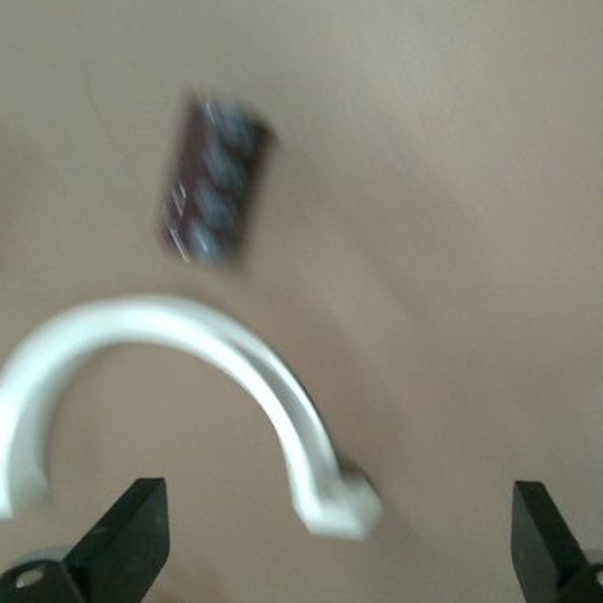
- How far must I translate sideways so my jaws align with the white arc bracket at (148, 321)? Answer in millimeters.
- 90 millimeters left.
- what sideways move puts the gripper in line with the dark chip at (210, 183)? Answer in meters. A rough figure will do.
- 0.05 meters left.
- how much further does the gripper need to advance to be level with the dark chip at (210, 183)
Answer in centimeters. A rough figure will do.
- 7 centimeters.
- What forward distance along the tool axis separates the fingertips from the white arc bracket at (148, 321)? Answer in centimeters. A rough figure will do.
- 10 centimeters.
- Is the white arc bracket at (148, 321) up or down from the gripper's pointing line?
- Up.
